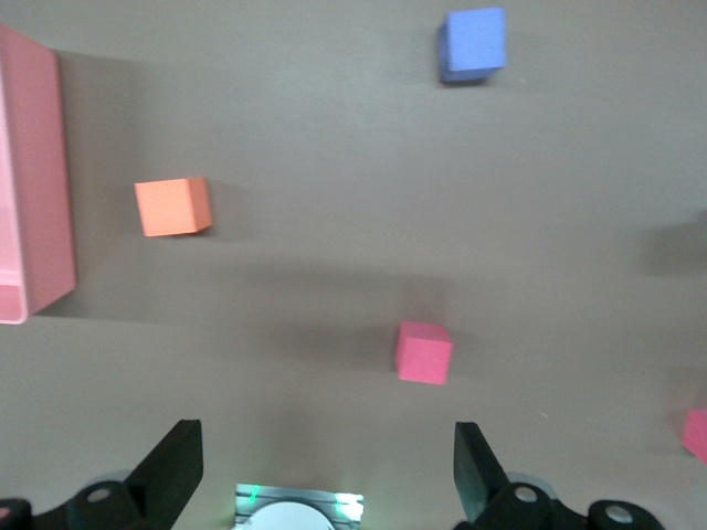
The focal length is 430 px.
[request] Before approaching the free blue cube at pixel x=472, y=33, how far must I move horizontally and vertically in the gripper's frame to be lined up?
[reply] right 13.1 centimetres and up 28.5 centimetres
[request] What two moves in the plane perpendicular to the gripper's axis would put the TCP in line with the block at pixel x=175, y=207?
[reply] left 20.0 centimetres and up 10.5 centimetres
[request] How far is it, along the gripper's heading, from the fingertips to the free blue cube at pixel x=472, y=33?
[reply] about 31.0 centimetres
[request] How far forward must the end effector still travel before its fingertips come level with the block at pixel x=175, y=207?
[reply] about 33.8 centimetres
